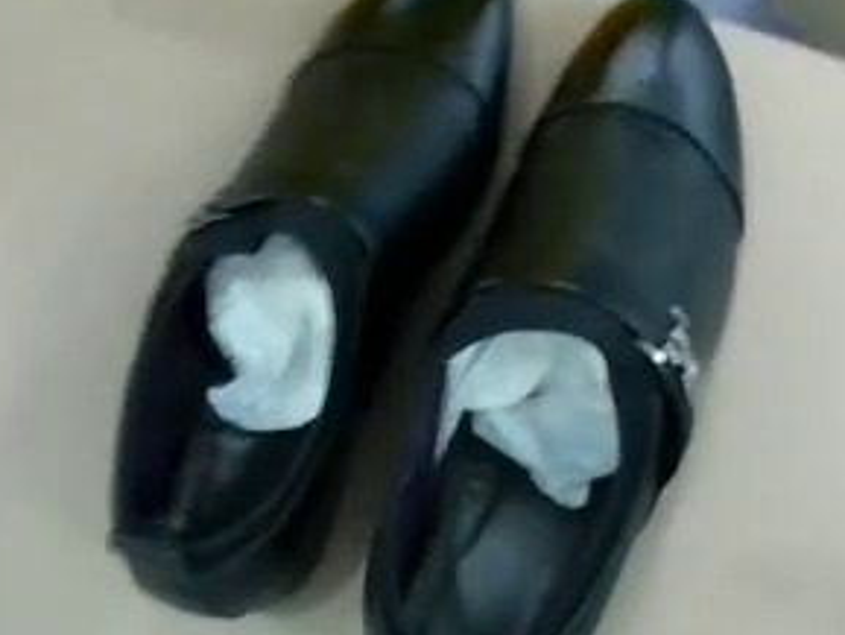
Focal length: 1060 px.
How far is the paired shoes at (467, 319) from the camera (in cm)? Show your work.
True span ≈ 16.3 cm
Edges: (205, 205), (690, 416)
Span in pixels = √((690 - 205)² + (416 - 205)²) = 529 px
Distance from the camera = focal length × true span / span in pixels = 1060 × 16.3 / 529 = 32.7 cm
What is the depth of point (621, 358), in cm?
28.5
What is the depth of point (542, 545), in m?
0.33
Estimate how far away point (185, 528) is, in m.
0.32
